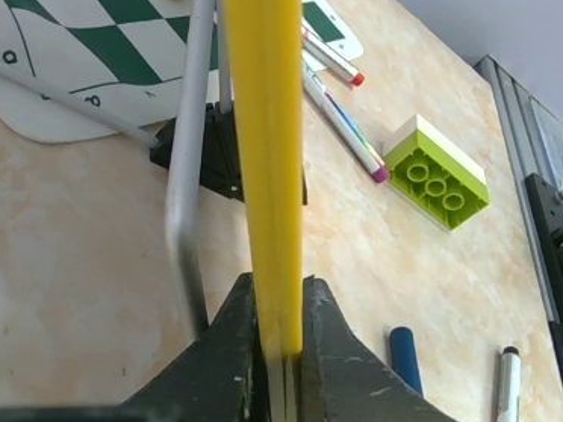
The surface at (413, 215) and the surface at (554, 330) are 13.1 cm apart.
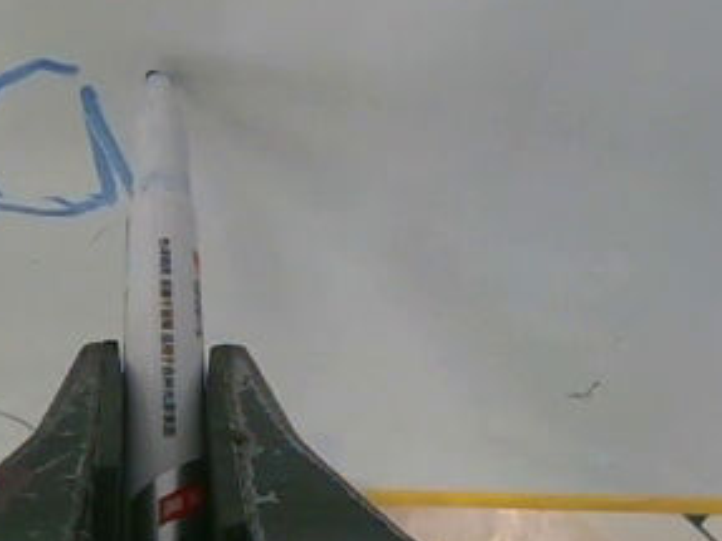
The surface at (376, 26) and the surface at (632, 79) are 4.4 cm apart.
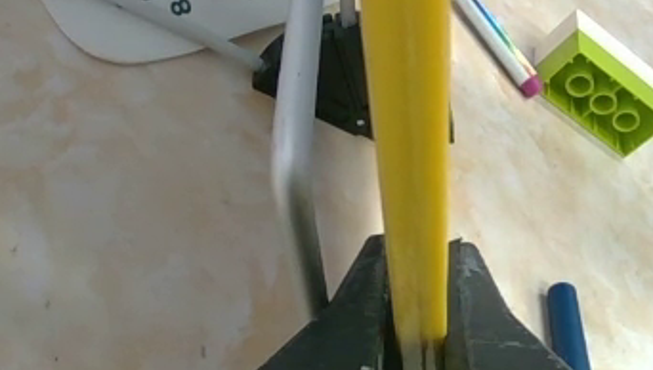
The surface at (79, 252) and the surface at (342, 317) are 12.1 cm apart.
